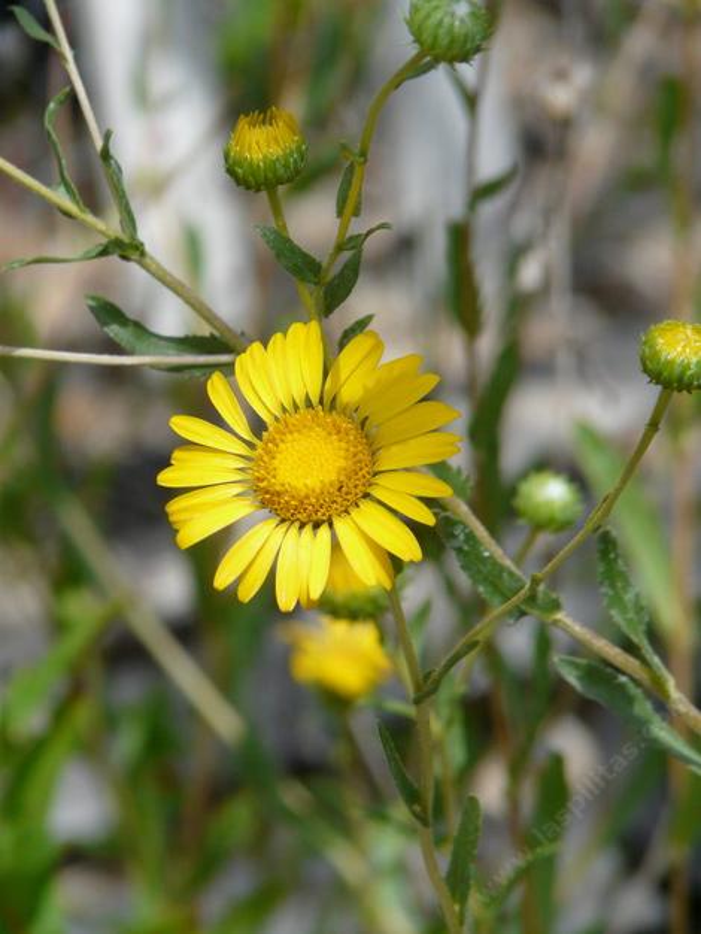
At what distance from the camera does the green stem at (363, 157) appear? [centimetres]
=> 23.8 cm
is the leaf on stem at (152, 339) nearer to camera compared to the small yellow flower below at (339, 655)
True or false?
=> true
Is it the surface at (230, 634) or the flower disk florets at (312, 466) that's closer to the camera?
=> the flower disk florets at (312, 466)
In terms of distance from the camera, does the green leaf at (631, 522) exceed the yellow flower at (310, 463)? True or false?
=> true
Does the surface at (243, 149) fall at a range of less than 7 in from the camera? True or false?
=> false
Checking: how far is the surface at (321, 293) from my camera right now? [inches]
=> 9.8 in
